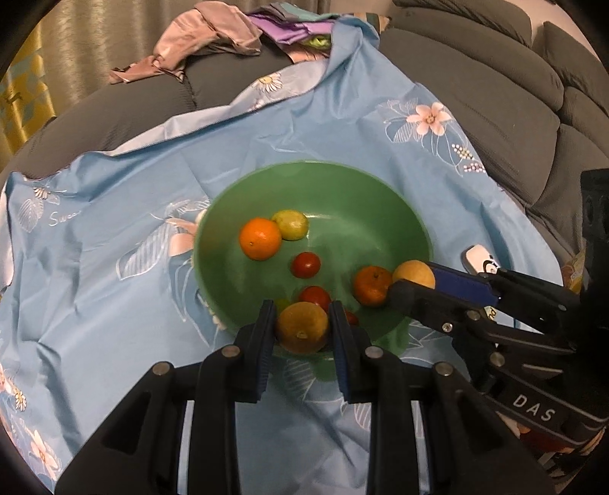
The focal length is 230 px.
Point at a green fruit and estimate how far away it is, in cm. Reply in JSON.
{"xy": [292, 224], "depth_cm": 25.7}
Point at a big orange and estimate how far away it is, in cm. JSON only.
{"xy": [261, 234], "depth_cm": 23.3}
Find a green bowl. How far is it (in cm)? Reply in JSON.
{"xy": [360, 222], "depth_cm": 27.2}
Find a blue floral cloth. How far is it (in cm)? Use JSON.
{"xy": [360, 117], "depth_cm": 50.0}
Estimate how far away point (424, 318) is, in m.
0.095
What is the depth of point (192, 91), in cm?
39.2
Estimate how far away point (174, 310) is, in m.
0.216
